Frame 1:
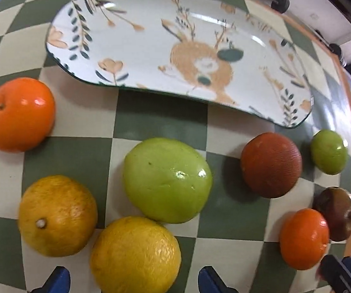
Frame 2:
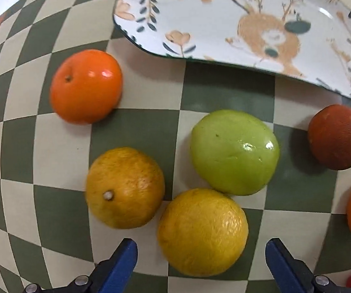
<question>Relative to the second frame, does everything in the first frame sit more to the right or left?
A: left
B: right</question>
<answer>A: left</answer>
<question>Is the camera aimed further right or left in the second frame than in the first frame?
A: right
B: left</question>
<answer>B: left</answer>
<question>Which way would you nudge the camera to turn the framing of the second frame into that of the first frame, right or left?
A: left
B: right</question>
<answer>B: right</answer>
